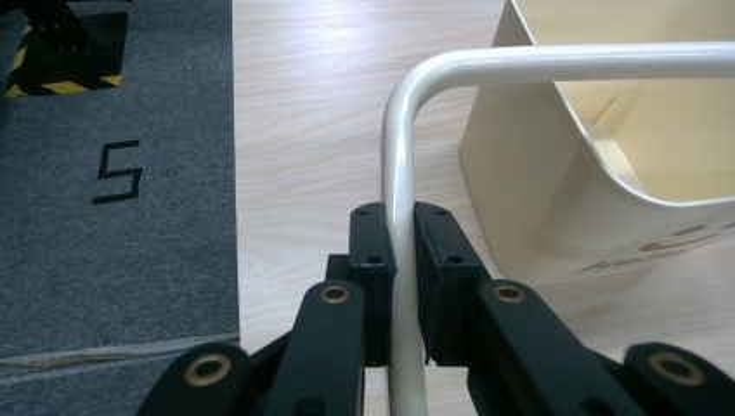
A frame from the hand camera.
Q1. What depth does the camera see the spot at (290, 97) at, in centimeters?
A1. 35.0 centimeters

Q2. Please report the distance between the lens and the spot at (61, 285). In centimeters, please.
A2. 89.5 centimeters

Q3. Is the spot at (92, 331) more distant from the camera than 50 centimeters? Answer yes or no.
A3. yes

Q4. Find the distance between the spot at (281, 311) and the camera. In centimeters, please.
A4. 26.3 centimeters

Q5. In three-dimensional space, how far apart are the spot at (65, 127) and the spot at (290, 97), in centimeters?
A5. 112.1 centimeters

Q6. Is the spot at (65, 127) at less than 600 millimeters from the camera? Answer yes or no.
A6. no

